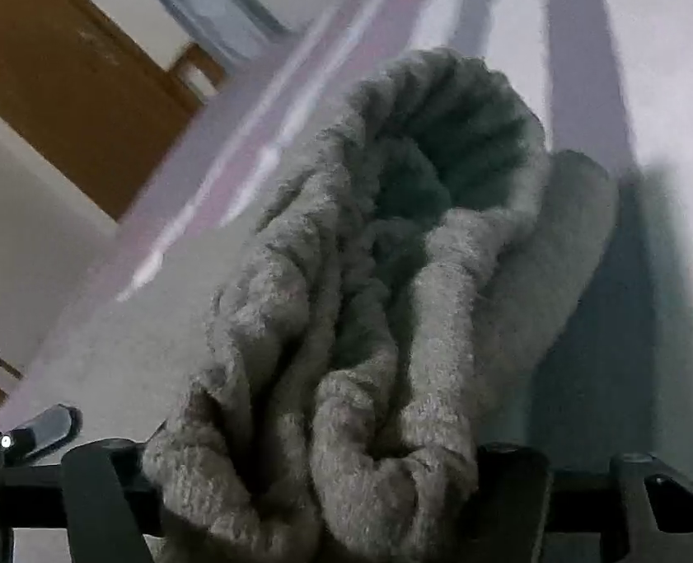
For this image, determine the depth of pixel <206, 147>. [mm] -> 958
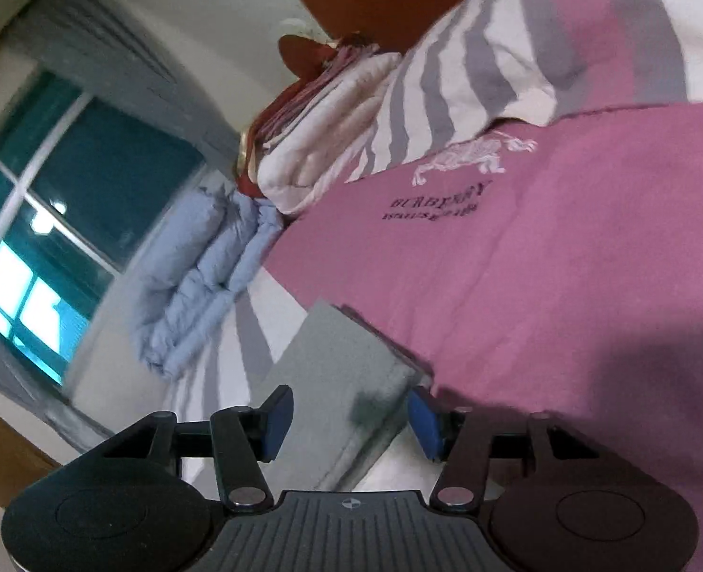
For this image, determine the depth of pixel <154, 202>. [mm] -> 1608
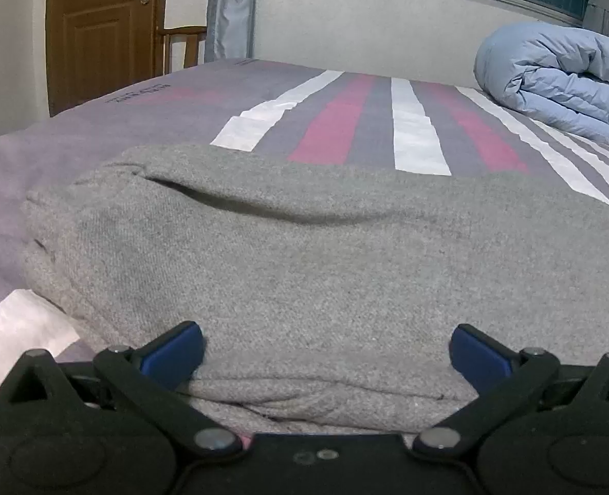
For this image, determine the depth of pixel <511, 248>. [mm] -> 213
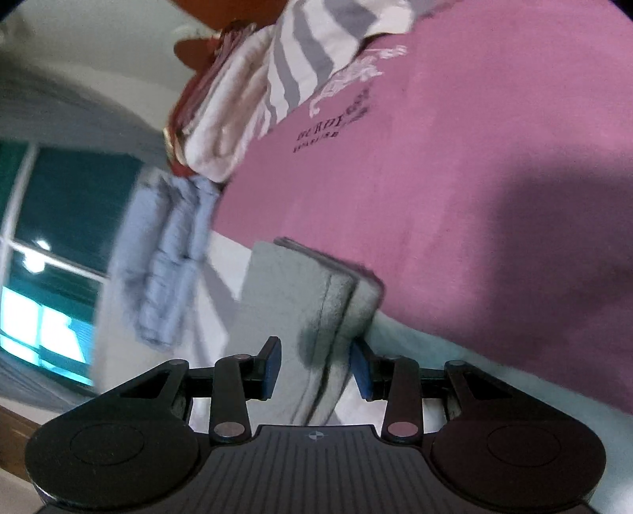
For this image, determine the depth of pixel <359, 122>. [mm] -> 252
